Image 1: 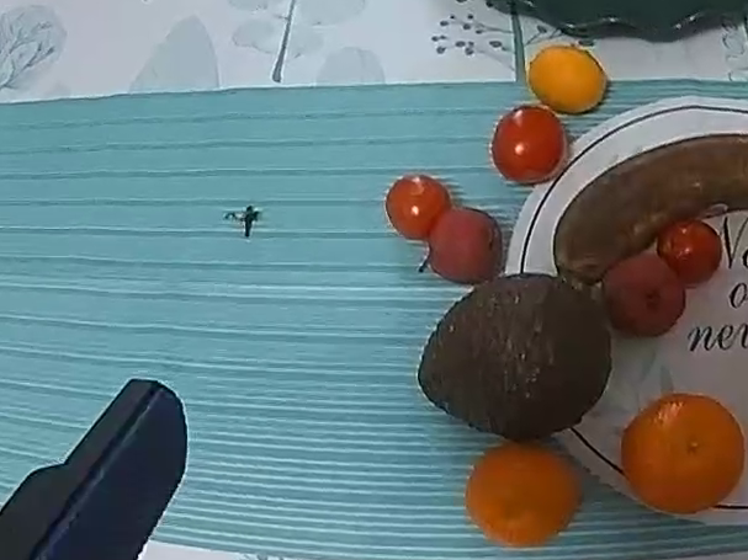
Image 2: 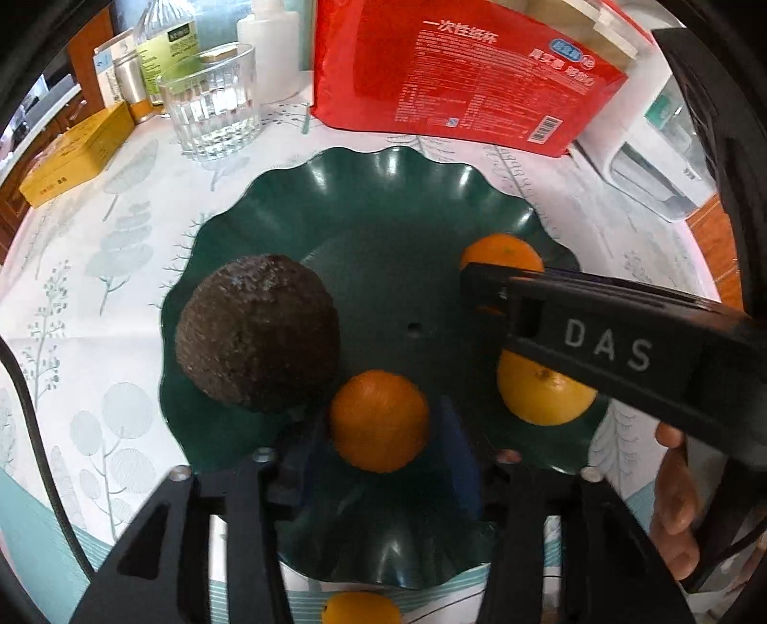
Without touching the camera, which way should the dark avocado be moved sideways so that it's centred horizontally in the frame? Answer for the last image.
right
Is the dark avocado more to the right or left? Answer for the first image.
right
